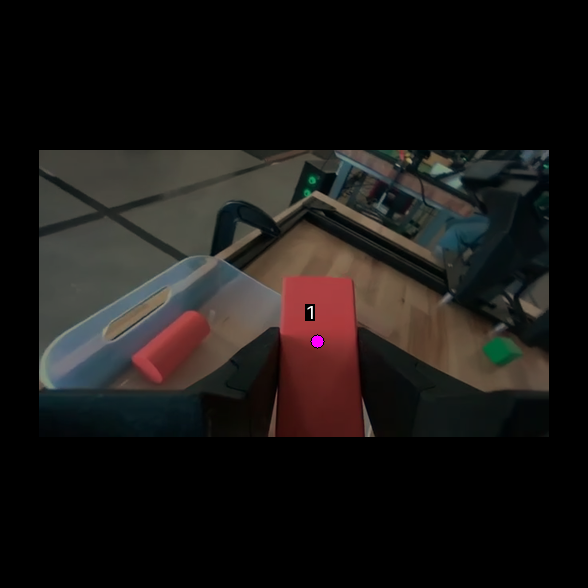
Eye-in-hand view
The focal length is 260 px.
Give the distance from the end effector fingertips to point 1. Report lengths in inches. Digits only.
0.5

